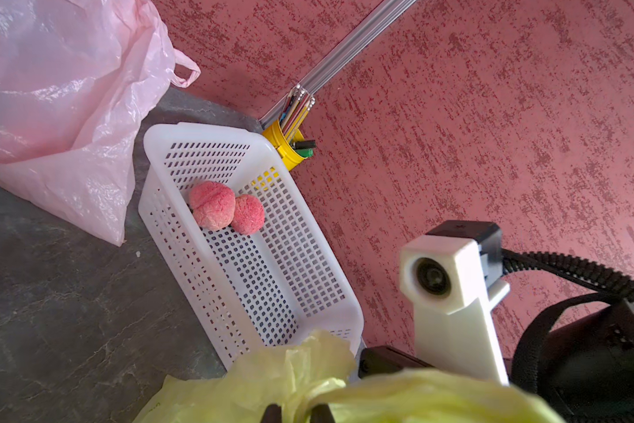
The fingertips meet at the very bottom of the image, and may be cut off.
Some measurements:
The approach-axis offset between the TCP and the white basket located at column 206, row 130 is 33.6 cm.
In the plane normal to the approach direction, the tool must move to align with the white basket located at column 206, row 130 by 11.4 cm to the left and 4.1 cm up.
